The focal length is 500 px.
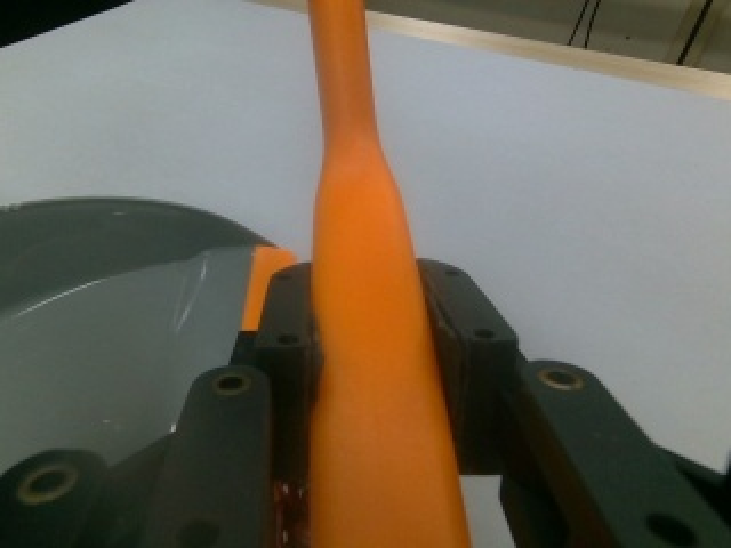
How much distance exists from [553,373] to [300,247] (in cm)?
14.3

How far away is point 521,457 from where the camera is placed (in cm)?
7.1

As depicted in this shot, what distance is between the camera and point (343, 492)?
0.224 feet

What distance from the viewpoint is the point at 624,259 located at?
205 mm

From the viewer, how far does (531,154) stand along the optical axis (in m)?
0.262

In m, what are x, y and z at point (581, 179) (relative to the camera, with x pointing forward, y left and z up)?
(0.245, -0.102, 0.045)

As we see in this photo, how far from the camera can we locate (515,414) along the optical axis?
0.239 feet

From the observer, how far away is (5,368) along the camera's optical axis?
157 mm

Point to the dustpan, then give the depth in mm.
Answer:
(7, 332), 168 mm

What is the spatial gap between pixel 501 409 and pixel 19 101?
358 mm

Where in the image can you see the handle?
[366,229]

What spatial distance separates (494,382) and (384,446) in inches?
0.79

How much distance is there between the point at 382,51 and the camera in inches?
14.20

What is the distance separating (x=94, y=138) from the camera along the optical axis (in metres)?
0.268

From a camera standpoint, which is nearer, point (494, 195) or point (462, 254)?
point (462, 254)

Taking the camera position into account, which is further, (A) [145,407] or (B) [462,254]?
(B) [462,254]

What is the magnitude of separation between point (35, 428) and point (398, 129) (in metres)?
0.222

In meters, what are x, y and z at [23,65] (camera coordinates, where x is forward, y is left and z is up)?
(0.343, 0.253, 0.156)

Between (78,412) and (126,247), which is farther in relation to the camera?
(126,247)
